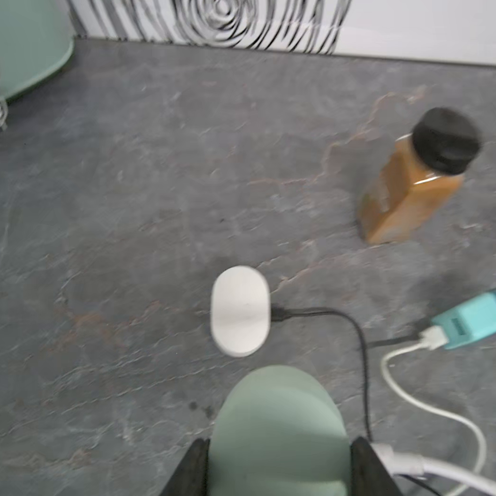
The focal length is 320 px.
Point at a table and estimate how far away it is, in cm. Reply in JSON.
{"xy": [48, 276], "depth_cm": 23.4}
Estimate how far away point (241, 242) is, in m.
0.27
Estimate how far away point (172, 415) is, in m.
0.21
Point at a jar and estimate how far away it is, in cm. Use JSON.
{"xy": [416, 178], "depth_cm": 21.4}
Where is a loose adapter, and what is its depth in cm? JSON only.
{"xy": [470, 320], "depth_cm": 22.9}
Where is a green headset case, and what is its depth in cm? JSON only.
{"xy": [279, 419], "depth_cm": 8.3}
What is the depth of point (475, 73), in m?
0.41
